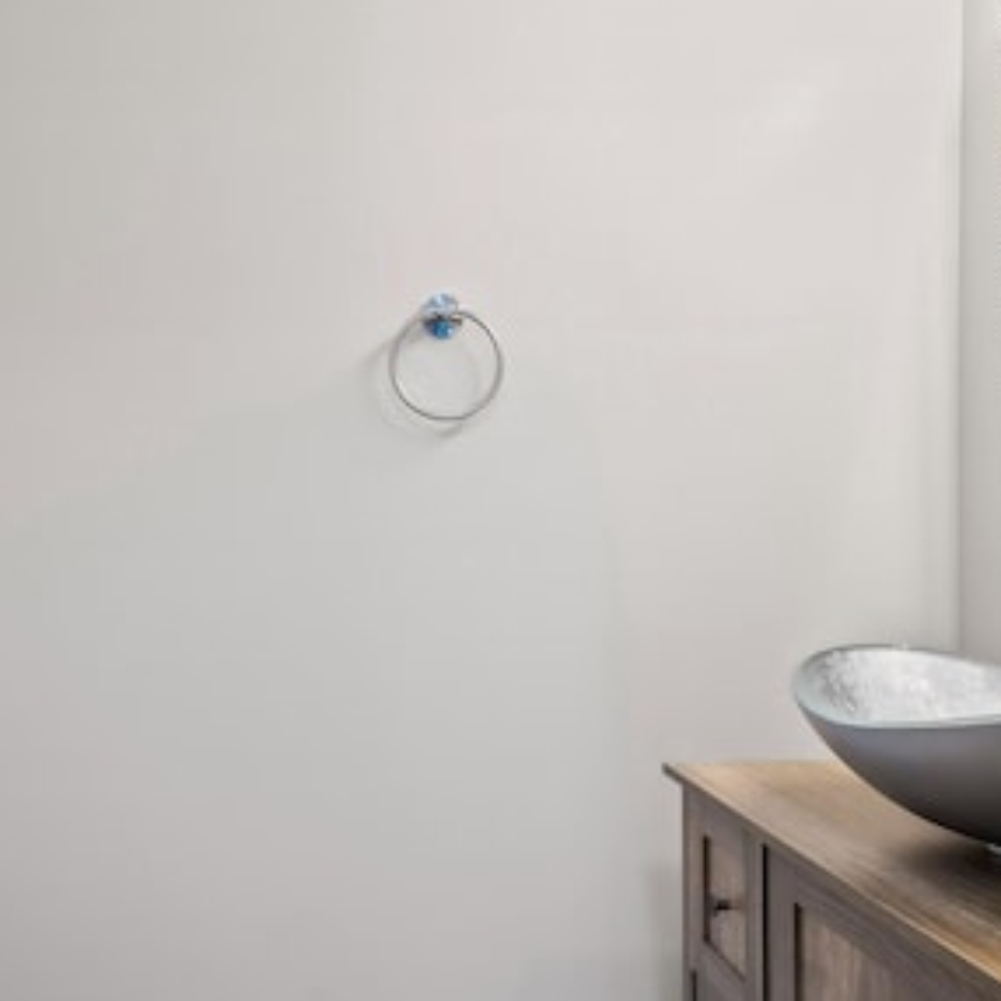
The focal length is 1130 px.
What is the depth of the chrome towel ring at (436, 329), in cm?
155.9
